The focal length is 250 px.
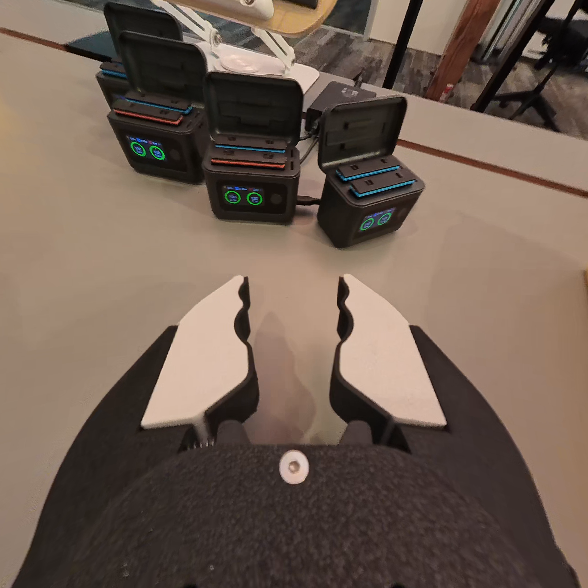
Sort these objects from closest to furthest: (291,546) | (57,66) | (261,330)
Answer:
(291,546), (261,330), (57,66)

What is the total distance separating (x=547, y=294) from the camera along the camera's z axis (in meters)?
0.22

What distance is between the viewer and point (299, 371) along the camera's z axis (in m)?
0.16

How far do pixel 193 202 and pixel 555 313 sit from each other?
33.4cm

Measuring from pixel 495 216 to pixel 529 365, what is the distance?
0.550ft

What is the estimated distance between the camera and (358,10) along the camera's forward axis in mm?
3283

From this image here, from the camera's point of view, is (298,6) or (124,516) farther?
(298,6)

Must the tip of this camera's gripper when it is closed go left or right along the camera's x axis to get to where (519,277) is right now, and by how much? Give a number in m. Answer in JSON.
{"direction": "right", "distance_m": 0.206}

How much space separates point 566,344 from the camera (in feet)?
0.63

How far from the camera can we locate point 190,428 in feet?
0.20

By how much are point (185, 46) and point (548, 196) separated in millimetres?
415

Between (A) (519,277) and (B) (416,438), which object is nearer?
(B) (416,438)

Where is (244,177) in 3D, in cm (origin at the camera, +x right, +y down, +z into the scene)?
(-3.8, -8.9, 18.9)

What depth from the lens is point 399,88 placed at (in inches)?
85.32

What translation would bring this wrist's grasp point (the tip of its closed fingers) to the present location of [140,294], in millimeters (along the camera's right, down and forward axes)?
(-112, 9, 37)

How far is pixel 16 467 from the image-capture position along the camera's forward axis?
0.12 meters

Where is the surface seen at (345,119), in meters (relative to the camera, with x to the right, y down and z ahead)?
(0.038, -0.130, 0.183)

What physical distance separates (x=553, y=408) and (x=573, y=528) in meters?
0.06

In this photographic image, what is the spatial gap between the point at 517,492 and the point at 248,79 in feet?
0.83

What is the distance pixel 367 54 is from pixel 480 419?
11.932 ft

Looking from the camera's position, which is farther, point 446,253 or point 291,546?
point 446,253

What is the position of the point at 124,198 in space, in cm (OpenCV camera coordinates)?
(-15.7, -8.8, 22.9)

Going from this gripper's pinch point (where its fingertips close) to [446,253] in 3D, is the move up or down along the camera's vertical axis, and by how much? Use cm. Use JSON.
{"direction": "up", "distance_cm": 2.9}

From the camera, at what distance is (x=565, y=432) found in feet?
0.52

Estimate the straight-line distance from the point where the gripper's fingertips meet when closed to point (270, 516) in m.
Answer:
0.11

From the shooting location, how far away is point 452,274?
0.22 m

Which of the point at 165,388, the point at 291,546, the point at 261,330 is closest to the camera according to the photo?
the point at 291,546
